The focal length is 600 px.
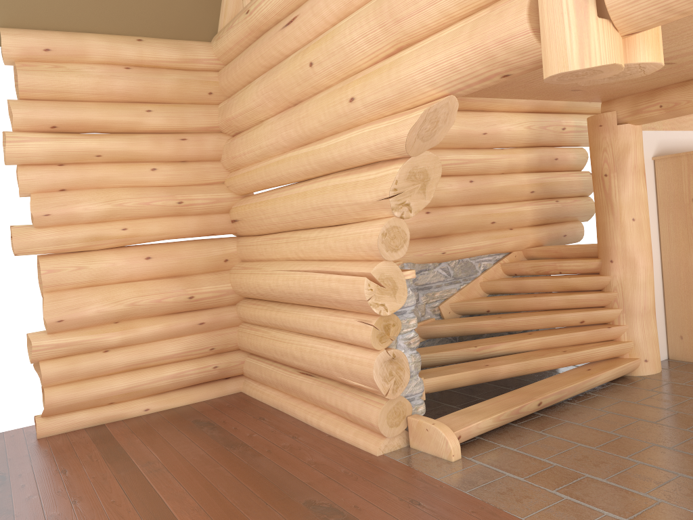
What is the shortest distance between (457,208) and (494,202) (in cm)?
69

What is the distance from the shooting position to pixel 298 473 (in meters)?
4.84

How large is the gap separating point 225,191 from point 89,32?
2315mm

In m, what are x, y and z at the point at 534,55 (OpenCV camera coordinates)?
(1.06, -1.15, 3.38)

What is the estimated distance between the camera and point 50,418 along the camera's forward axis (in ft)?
21.6

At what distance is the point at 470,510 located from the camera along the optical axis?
3.94 m

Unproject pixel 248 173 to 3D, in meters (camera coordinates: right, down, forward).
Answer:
(-1.13, -0.99, 6.92)

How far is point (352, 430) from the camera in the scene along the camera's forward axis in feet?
17.8

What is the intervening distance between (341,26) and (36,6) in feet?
11.9

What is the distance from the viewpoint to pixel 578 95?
6.08 meters

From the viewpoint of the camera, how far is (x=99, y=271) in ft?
22.3

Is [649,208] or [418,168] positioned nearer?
[418,168]

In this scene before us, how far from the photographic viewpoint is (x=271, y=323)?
6.77 meters

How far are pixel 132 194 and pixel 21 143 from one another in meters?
1.22

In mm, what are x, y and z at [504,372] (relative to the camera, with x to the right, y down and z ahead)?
(1551, 1100, 5892)

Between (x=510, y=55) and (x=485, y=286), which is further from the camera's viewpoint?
(x=485, y=286)

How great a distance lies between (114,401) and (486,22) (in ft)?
18.7

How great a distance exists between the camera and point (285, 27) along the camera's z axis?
18.9 ft

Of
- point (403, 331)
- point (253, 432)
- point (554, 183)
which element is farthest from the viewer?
point (554, 183)

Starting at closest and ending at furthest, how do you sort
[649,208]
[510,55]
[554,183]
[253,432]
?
1. [510,55]
2. [253,432]
3. [649,208]
4. [554,183]

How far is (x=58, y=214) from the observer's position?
651 cm

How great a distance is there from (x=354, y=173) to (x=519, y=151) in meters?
3.31
